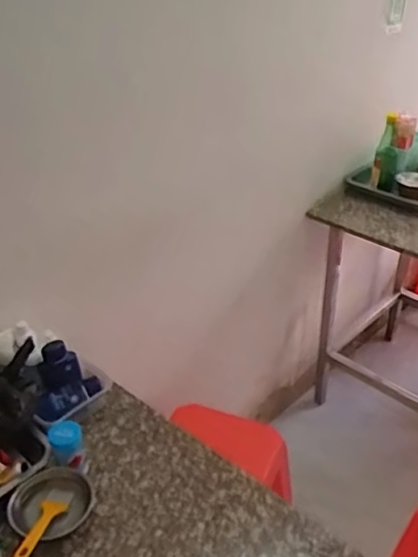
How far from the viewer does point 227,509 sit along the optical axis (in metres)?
0.878

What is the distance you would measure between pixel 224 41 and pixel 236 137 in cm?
19.6

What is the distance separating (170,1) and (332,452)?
1460 millimetres

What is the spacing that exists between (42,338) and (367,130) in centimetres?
114.6

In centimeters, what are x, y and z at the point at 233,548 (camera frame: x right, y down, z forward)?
(3.4, 37.4, 83.0)

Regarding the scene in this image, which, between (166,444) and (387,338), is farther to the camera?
(387,338)

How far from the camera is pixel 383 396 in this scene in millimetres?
2012

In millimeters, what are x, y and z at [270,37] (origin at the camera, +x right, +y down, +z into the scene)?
(139, -542, 1380)

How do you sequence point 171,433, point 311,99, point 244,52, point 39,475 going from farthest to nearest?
point 311,99, point 244,52, point 171,433, point 39,475

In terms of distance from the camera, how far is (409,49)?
1.736 m

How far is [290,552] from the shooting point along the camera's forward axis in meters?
0.816

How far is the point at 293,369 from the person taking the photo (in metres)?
1.939

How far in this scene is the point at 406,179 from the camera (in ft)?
5.521

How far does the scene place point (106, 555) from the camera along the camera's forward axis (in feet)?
2.704

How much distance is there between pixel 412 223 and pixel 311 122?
0.369m

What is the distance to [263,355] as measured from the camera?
1818mm

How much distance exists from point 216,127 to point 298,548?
820 millimetres

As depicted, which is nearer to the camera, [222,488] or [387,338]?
[222,488]

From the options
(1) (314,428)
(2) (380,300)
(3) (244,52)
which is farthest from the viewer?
(2) (380,300)

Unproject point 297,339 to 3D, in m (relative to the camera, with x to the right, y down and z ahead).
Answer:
(0.276, 0.192, 1.895)

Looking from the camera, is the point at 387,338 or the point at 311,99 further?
the point at 387,338

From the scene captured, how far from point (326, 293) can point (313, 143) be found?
0.486 meters

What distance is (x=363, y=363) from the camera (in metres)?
2.234
